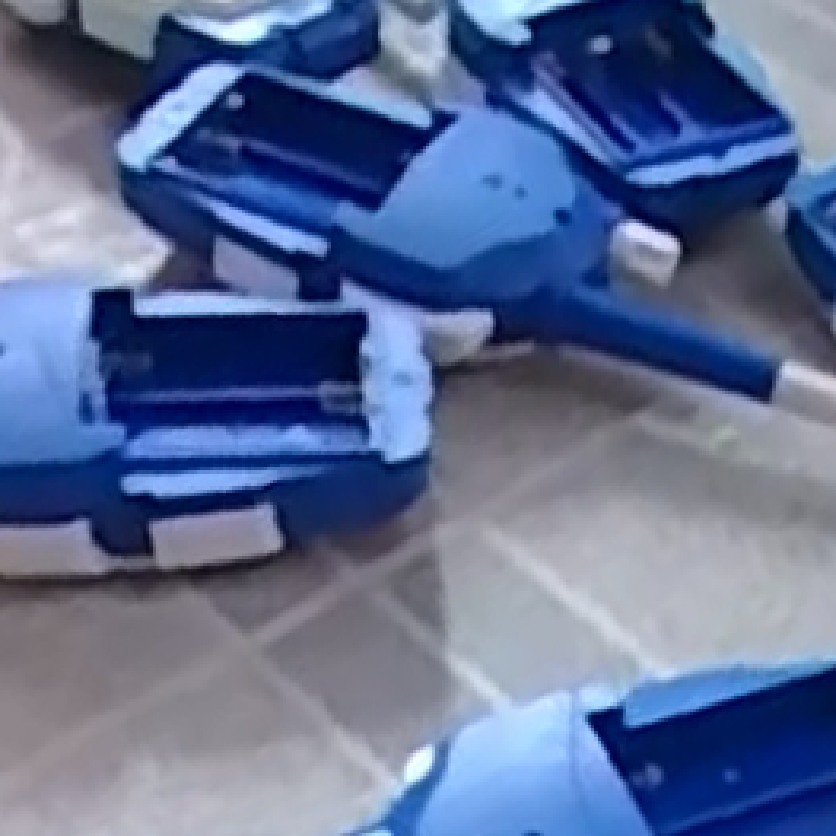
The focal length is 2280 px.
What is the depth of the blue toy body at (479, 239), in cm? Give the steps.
Endpoints: (182, 248), (833, 376)
True span ≈ 14.6 cm
Apparent span = √((833 - 182)² + (376 - 248)²) = 663 px
Depth = focal length × true span / apparent span = 2280 × 14.6 / 663 = 50.2 cm
